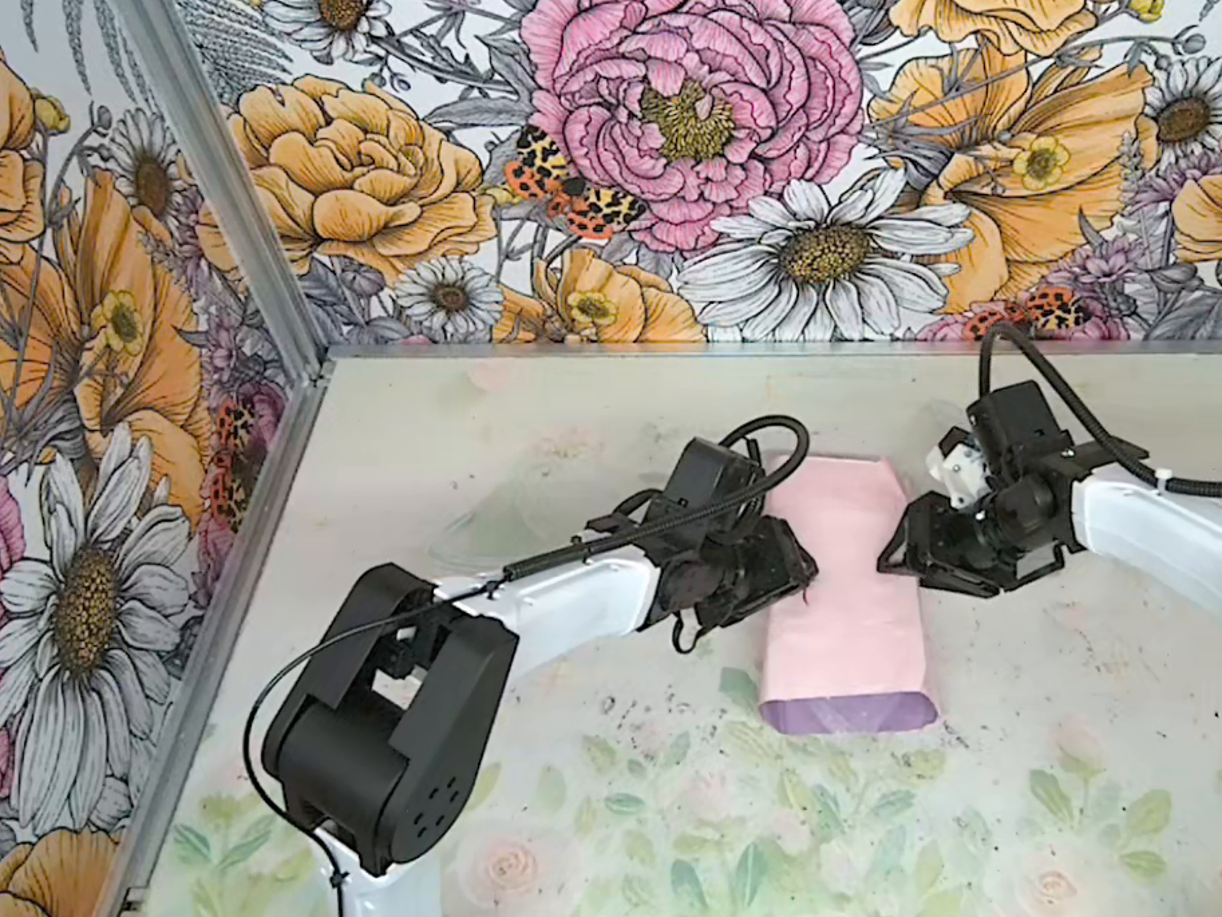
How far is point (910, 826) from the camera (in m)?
0.875
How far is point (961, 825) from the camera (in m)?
0.875
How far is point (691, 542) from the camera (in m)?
0.769
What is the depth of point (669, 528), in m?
0.776
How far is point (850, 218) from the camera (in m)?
1.149
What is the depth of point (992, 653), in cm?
98.7
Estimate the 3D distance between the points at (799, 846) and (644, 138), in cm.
71.1
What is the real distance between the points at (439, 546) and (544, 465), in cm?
14.6
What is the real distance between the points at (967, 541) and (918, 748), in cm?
20.8
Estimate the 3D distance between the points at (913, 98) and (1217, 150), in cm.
33.8
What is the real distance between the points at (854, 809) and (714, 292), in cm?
62.2
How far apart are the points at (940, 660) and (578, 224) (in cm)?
61.8
